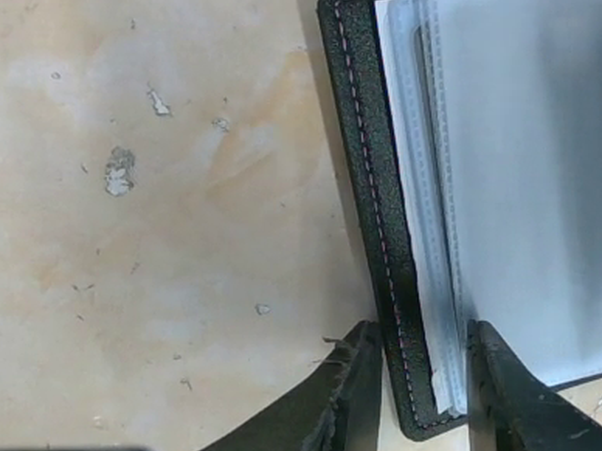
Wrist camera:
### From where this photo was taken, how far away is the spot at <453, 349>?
About 15.3 centimetres.

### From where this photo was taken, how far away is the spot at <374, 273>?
About 14.6 centimetres.

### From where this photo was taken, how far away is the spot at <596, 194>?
About 14.8 centimetres.

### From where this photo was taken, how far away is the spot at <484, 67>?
About 13.7 centimetres.

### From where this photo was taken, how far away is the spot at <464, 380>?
About 15.6 centimetres.

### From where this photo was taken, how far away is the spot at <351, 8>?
About 13.1 centimetres.

